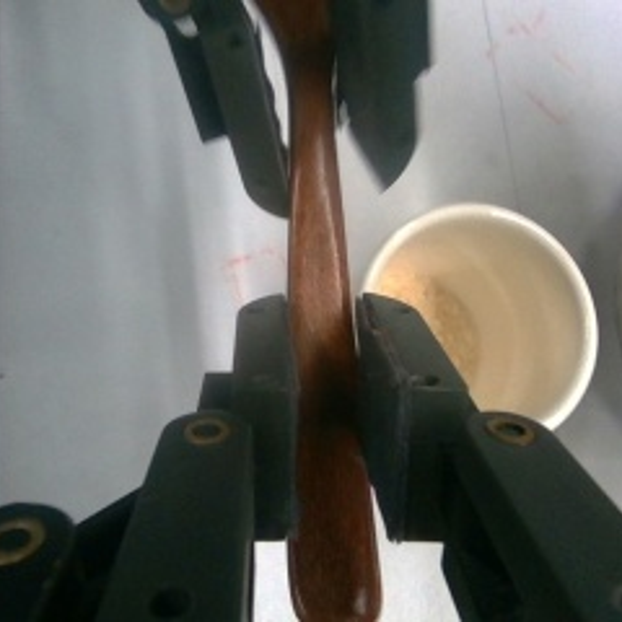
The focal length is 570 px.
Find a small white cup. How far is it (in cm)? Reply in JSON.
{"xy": [470, 263], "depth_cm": 17.6}
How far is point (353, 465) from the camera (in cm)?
9.0
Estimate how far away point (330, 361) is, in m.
0.092
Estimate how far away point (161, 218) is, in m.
0.209
